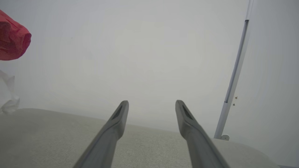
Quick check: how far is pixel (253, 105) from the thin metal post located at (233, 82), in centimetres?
It's about 16.6 centimeters.
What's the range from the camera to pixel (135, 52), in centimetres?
54.4 centimeters.
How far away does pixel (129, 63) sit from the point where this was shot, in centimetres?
55.9 centimeters from the camera.
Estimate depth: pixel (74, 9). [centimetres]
53.7 centimeters.
